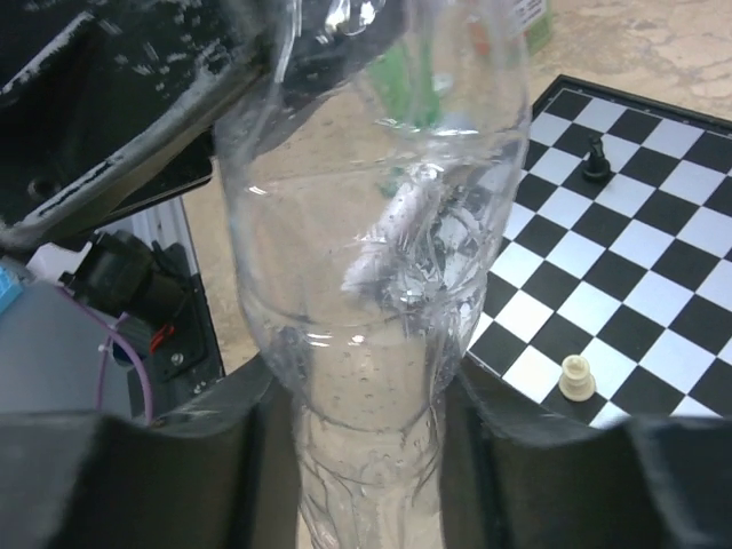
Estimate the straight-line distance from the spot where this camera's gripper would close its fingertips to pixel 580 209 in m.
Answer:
0.328

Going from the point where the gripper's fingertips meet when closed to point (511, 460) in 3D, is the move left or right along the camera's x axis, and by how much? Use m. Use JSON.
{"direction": "right", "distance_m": 0.018}

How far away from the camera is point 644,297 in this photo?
0.351 m

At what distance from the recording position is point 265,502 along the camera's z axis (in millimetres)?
80

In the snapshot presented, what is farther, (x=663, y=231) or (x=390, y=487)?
(x=663, y=231)

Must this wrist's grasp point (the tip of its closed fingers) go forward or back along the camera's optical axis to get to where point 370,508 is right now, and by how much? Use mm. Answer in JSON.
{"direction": "back", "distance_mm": 26}

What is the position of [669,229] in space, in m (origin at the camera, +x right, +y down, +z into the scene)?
(0.243, -0.043, 0.367)

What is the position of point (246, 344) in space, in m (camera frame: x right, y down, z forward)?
(-0.147, 0.072, 0.515)

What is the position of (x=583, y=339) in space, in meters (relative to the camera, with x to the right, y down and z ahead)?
(0.166, 0.046, 0.356)

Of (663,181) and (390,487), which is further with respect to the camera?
(663,181)

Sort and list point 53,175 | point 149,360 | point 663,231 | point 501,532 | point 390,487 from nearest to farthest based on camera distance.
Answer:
point 501,532 < point 53,175 < point 390,487 < point 663,231 < point 149,360

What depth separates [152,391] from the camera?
0.525m

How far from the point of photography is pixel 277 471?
3.51 inches

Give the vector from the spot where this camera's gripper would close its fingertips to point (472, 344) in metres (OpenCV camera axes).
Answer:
(0.086, 0.037, 0.240)

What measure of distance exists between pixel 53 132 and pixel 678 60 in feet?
1.848

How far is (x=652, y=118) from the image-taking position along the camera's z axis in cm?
41.7

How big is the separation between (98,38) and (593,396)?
0.358 meters

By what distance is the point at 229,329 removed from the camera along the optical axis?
0.536 meters

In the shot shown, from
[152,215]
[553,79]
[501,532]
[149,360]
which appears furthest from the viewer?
[152,215]

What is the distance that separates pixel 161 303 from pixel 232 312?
8.5 centimetres

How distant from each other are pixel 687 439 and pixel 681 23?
611mm

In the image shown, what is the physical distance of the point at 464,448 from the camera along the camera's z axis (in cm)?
8.2

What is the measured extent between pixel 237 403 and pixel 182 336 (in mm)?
507

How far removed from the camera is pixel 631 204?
0.389 metres

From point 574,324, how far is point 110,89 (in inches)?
14.14

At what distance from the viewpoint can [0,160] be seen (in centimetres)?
9.5
